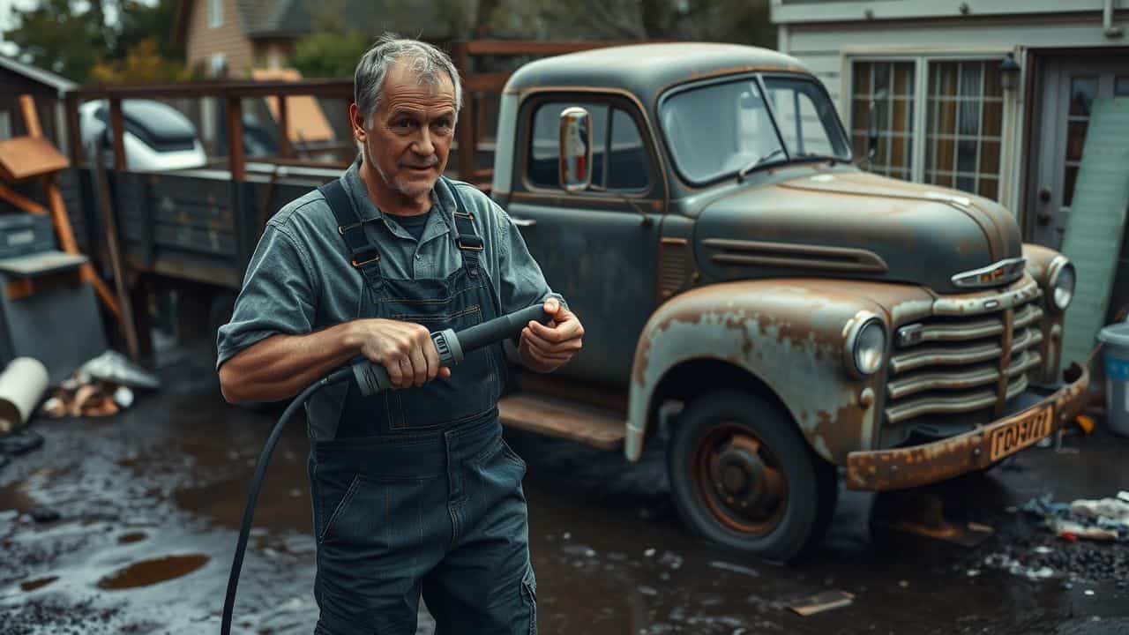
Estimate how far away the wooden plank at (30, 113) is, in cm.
1010.2
